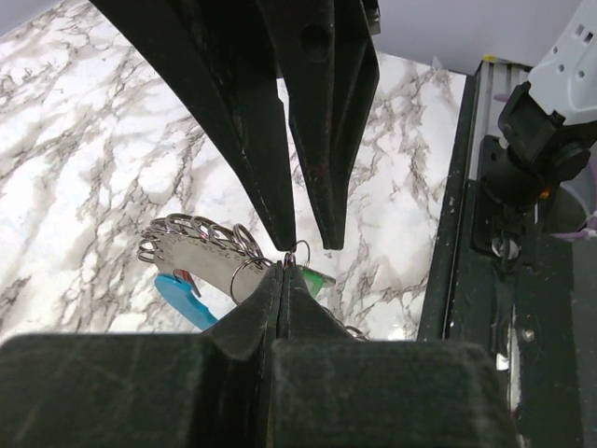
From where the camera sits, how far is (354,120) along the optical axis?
14.1cm

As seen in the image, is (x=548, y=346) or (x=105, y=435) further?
(x=548, y=346)

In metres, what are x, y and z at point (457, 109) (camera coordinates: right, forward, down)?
(0.238, 0.552, -0.180)

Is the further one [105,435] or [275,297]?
[275,297]

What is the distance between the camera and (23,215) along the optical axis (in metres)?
0.396

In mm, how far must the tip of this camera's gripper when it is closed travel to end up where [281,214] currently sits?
25

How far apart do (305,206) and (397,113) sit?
0.226m

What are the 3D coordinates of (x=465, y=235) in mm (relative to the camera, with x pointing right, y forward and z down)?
(193, 425, 8)

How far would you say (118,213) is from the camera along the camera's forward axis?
406mm

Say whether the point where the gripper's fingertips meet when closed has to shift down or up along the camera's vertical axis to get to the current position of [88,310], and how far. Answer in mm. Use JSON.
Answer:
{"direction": "down", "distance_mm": 59}

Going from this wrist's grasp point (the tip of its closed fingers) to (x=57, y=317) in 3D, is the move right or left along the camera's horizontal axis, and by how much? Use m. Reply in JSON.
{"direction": "left", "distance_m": 0.221}

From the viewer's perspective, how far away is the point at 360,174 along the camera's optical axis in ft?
1.524

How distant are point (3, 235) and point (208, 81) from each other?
39.7 centimetres

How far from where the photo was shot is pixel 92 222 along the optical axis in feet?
1.302

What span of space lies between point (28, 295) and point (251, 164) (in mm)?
340

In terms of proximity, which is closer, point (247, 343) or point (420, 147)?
point (247, 343)

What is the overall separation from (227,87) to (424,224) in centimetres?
35.9

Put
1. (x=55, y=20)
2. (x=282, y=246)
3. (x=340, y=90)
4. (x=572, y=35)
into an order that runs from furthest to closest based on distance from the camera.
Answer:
(x=55, y=20)
(x=572, y=35)
(x=282, y=246)
(x=340, y=90)

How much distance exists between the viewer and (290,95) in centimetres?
10.8

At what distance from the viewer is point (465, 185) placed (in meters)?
0.470

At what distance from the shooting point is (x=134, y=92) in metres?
0.518

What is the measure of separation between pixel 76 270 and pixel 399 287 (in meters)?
0.331

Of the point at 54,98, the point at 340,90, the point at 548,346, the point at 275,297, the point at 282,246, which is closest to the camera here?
the point at 275,297

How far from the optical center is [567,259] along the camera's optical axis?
413 millimetres

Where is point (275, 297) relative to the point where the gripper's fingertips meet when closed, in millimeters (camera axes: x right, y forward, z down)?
(-1, -43, 1)

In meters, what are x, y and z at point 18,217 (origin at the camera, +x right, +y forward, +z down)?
(-0.308, 0.394, -0.012)

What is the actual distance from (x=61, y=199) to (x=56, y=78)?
231 mm
